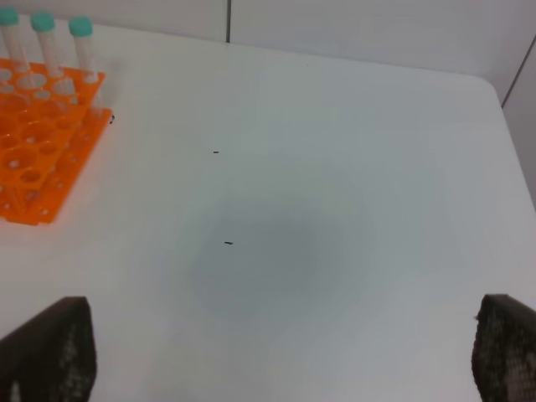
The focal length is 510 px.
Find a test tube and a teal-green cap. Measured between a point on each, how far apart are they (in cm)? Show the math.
Test tube: at (8, 12), depth ≈ 46.3 cm
Teal-green cap: at (80, 27), depth ≈ 48.7 cm
Difference across the image ≈ 5.7 cm
Depth difference = 48.7 - 46.3 = 2.4 cm
Total distance = sqrt(difference across the image^2 + depth difference^2) = sqrt(5.7^2 + 2.4^2) = 6.2 cm
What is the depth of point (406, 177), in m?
0.558
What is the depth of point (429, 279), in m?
0.470
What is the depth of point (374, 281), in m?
0.463
